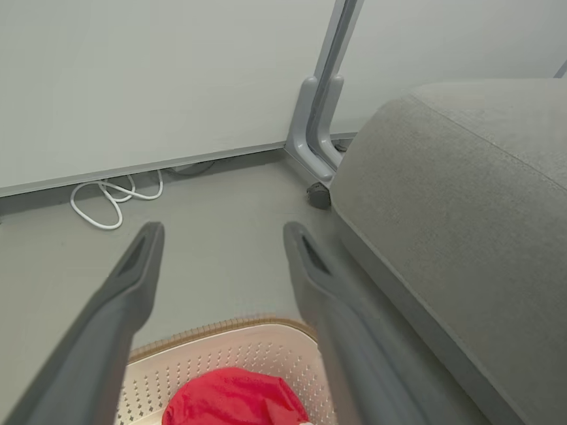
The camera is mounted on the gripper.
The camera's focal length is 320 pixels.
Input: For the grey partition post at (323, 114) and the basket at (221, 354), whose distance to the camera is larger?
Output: the grey partition post
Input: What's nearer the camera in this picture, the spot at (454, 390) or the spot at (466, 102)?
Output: the spot at (466, 102)
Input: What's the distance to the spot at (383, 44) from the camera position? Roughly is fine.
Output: 77 centimetres
